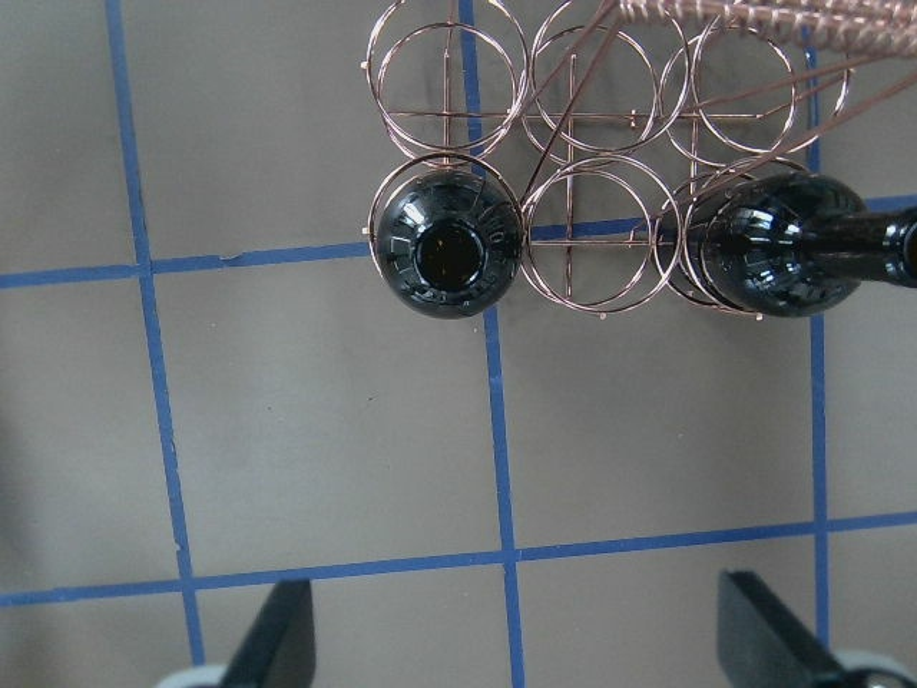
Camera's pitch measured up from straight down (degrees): 7 degrees
